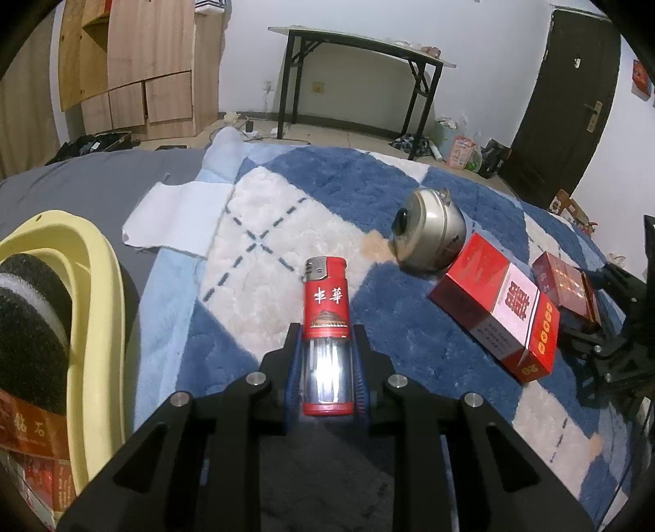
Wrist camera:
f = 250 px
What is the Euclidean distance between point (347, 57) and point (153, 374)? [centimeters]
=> Around 190.5 cm
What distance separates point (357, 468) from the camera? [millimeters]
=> Around 79 mm
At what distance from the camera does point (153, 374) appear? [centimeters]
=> Around 8.9 cm
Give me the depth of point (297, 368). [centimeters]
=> Around 8.8 cm
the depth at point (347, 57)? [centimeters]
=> Around 126.7 cm
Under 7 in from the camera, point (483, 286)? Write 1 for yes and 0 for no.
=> 1
